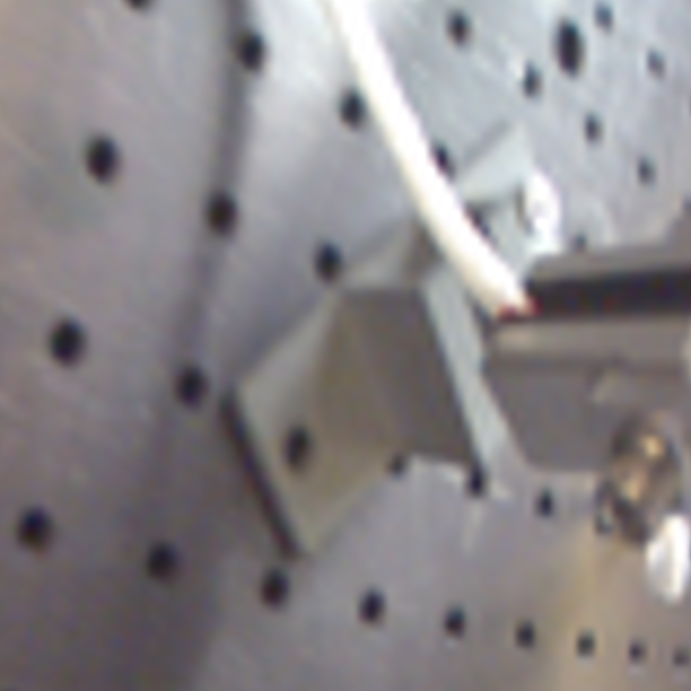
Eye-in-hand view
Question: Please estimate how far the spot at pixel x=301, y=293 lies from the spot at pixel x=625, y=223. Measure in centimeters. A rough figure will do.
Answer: about 11 cm

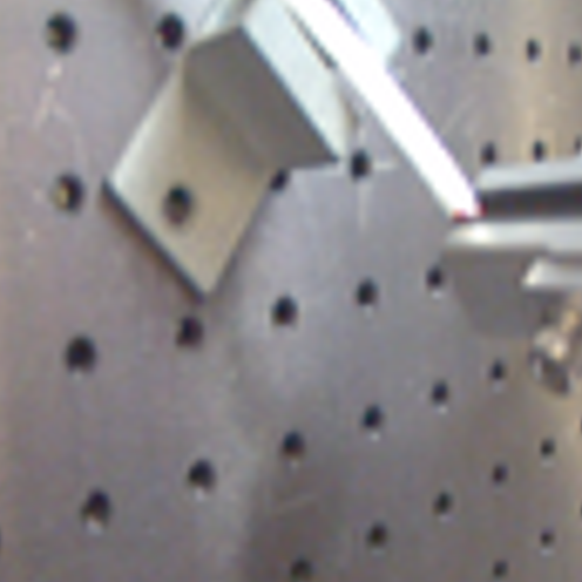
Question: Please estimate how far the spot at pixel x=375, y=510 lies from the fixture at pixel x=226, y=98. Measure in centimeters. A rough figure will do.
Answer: about 9 cm

